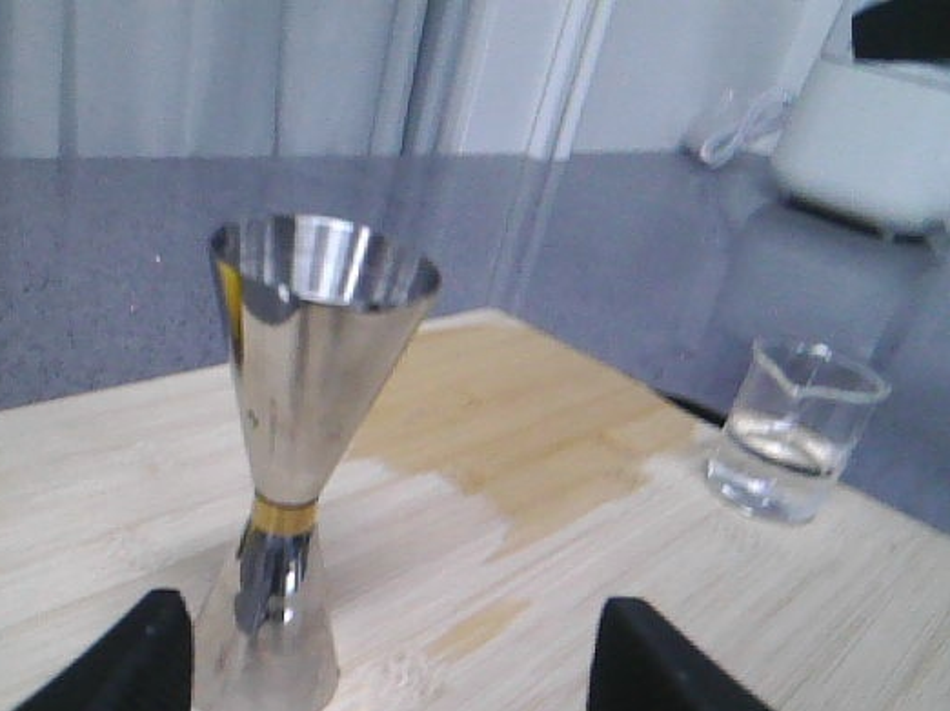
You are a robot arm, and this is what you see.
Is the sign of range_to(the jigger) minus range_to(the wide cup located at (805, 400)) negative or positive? Negative
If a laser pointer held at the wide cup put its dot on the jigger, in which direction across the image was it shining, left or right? Left
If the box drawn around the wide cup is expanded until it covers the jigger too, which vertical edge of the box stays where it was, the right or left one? Right
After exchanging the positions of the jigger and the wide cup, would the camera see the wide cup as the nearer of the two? Yes
